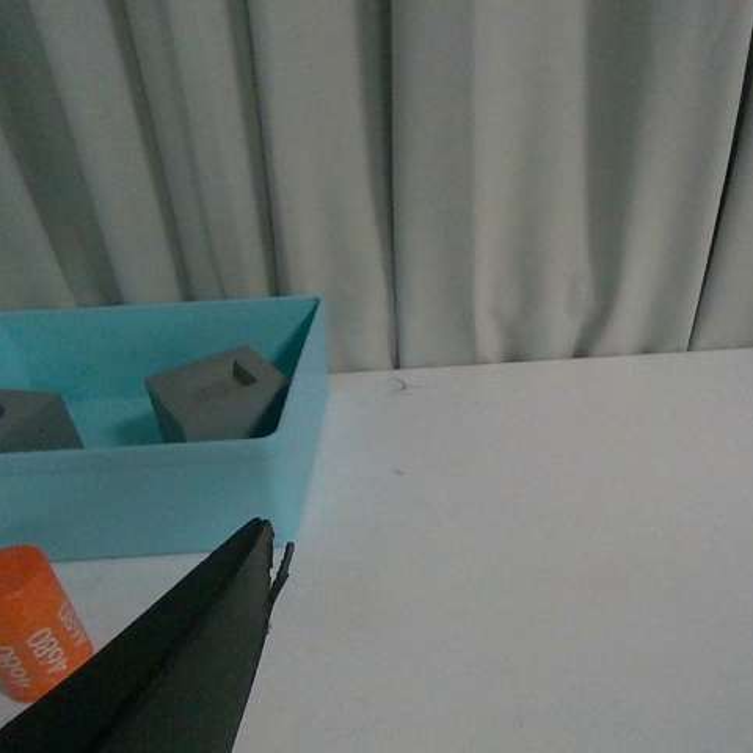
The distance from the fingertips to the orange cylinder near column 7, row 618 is 336 millimetres.
